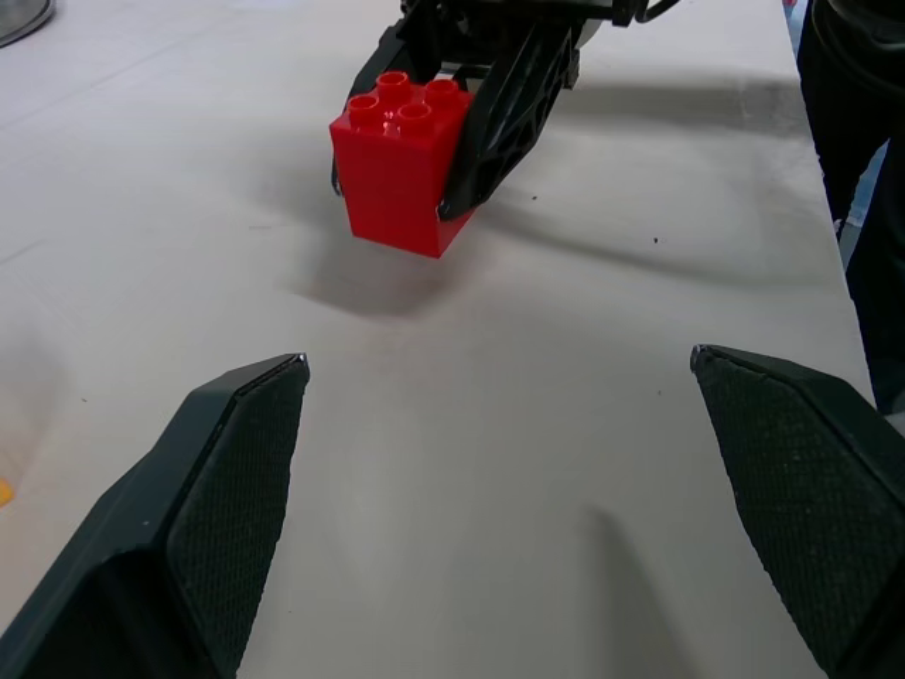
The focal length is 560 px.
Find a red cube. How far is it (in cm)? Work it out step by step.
Location: (393, 135)
Edge pixels: (399, 246), (401, 72)
Span in pixels = √((401 − 399)² + (246 − 72)²) = 174 px
Physical span ≈ 4.9 cm
Distance = focal length × physical span ÷ span in pixels = 560 × 4.9 ÷ 174 = 15.8 cm
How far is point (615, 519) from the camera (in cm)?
12.6
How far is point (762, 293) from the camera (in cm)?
18.3
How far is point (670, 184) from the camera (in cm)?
22.9
